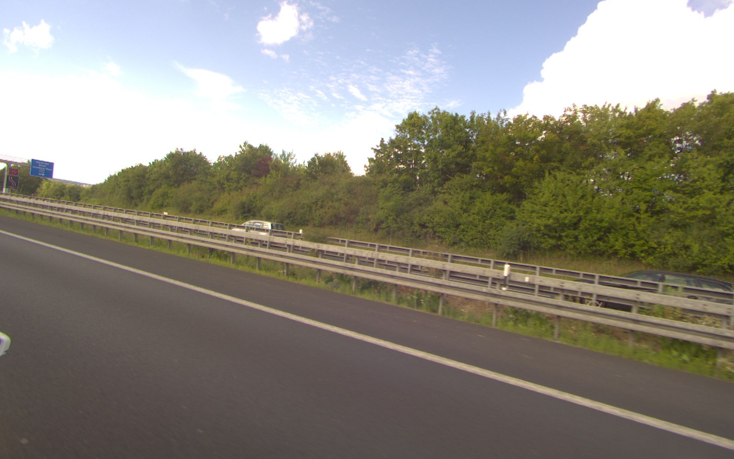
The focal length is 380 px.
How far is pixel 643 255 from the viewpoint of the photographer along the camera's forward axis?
24.4m

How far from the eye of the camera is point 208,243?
14.1 m

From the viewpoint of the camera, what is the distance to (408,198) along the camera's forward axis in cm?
3860

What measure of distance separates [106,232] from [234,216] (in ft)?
109

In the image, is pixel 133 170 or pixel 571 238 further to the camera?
pixel 133 170

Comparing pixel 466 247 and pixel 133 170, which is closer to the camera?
pixel 466 247

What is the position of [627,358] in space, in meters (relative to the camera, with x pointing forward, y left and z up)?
(6.90, -4.76, -2.27)

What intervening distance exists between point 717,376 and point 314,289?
8373mm

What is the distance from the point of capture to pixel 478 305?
11265 millimetres

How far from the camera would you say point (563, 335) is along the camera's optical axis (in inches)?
323

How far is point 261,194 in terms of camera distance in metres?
50.8

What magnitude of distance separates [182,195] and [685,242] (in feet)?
202

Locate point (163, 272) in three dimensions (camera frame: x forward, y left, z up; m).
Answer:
(9.79, 5.18, -1.06)

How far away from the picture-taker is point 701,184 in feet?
77.4

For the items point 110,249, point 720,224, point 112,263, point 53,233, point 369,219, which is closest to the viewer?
point 112,263

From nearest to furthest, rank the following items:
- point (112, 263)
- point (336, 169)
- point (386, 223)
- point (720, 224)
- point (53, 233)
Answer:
point (112, 263)
point (53, 233)
point (720, 224)
point (386, 223)
point (336, 169)

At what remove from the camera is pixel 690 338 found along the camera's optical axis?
6.78 m

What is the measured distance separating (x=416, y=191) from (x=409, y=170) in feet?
17.8

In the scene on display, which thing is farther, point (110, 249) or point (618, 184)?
point (618, 184)

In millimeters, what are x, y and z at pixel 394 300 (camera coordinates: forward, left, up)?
(9815, -693, -1753)

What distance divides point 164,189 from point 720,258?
238 feet

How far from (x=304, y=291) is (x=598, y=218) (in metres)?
23.4

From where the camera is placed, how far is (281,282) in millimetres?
10591
